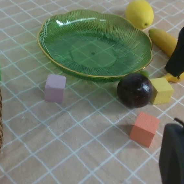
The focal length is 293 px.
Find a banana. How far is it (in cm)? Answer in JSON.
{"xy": [163, 40], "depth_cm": 65.4}
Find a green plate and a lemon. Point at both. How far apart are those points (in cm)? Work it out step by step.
Green plate: pixel (93, 44), depth ~ 65.8 cm
Lemon: pixel (139, 13), depth ~ 70.1 cm
Difference across the image ~ 13.8 cm
Depth difference = 70.1 - 65.8 = 4.3 cm
Straight-line distance = sqrt(difference across the image**2 + depth difference**2) = sqrt(13.8**2 + 4.3**2) = 14.5 cm
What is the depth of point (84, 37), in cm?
67.4
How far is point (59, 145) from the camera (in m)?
0.463
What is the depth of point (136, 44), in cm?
63.6
